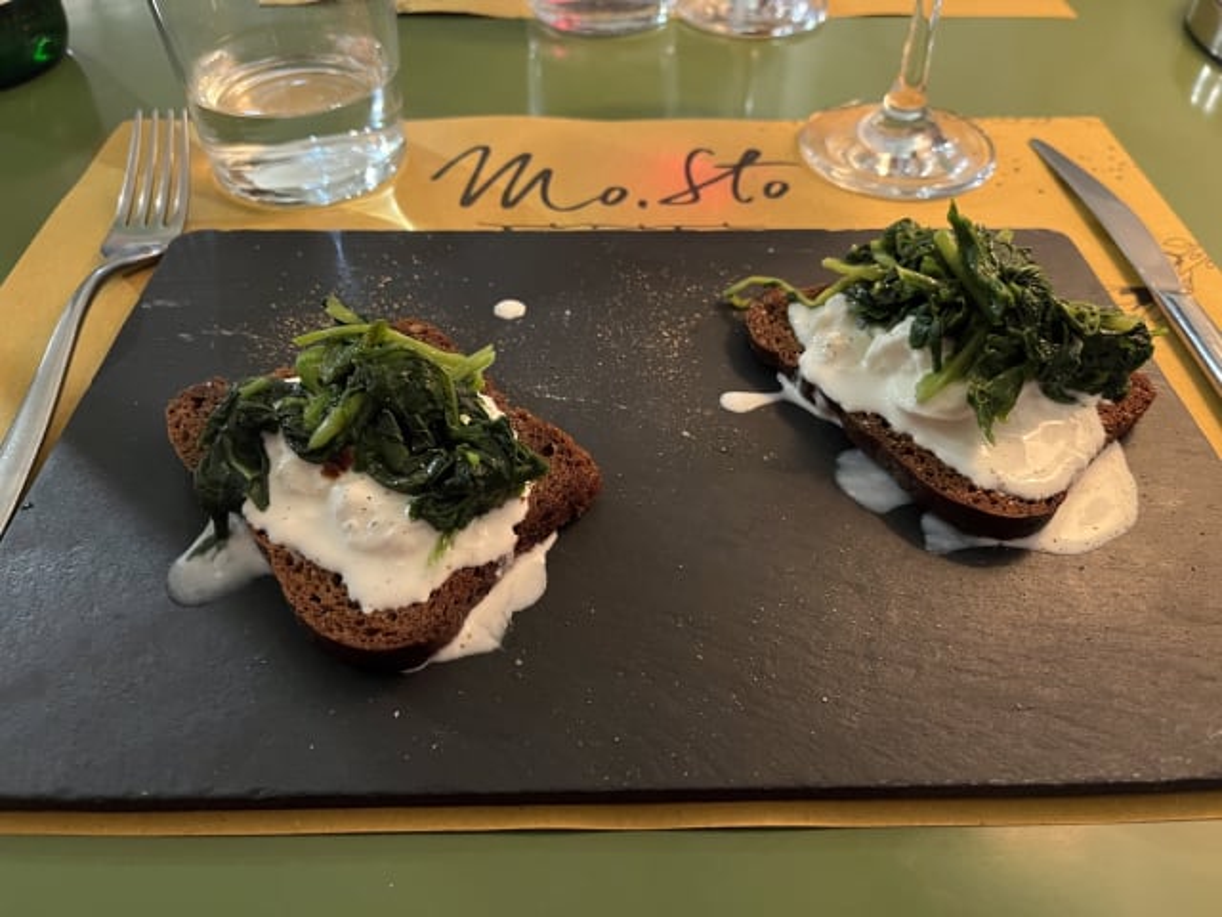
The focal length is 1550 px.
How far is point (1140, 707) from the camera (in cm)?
35.9
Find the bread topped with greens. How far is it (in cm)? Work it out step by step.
Position in the image: (380, 453)
Opposite edges: (167, 419), (564, 526)
Size in pixels = sqrt((564 - 167)**2 + (526 - 419)**2) = 411 px
Physical size ~ 10.1 cm
Distance from the camera = focal length * physical size / size in pixels = 1550 * 10.1 / 411 = 38.1 cm
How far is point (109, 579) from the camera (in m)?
0.381
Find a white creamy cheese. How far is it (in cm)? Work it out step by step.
Position in the image: (946, 417)
Opposite edges: (789, 318), (1079, 470)
Size in pixels = sqrt((1079 - 789)**2 + (470 - 318)**2) = 327 px
Physical size ~ 8.6 cm
Distance from the camera = focal length * physical size / size in pixels = 1550 * 8.6 / 327 = 40.8 cm
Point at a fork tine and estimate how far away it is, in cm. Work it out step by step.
Position in the image: (182, 169)
Opposite edges: (180, 228), (184, 109)
Size in pixels = sqrt((184 - 180)**2 + (228 - 109)**2) = 119 px
Physical size ~ 3.9 cm
Distance from the camera = focal length * physical size / size in pixels = 1550 * 3.9 / 119 = 50.8 cm
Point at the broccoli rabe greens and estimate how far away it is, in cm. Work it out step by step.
Position in the image: (982, 316)
Opposite edges: (749, 277), (1138, 365)
Size in pixels = sqrt((1138 - 749)**2 + (365 - 277)**2) = 399 px
Physical size ~ 10.5 cm
Distance from the camera = focal length * physical size / size in pixels = 1550 * 10.5 / 399 = 40.8 cm
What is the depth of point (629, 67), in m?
0.605
